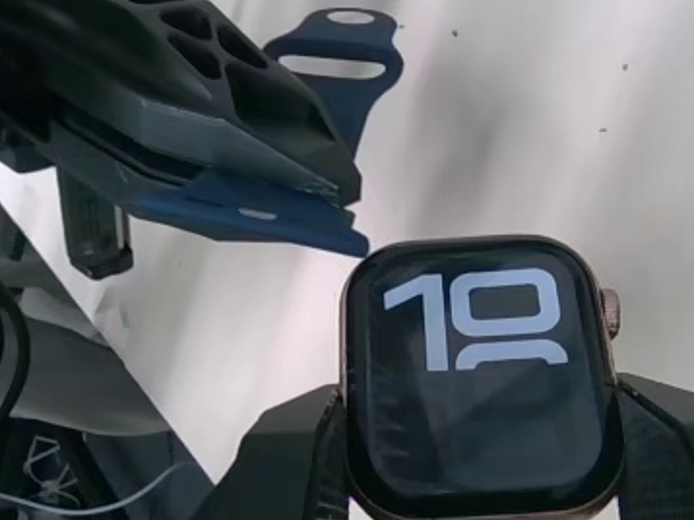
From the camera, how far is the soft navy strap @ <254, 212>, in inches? Approximately 4.7 in.
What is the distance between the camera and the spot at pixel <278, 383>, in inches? Its depth is about 9.9 in.
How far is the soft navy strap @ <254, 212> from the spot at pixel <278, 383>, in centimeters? roughly 14.1 cm
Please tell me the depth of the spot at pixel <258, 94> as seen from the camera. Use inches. Estimated at 4.8 in.
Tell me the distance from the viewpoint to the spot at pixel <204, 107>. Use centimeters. That's 11.5 cm.
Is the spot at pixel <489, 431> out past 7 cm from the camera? Yes.
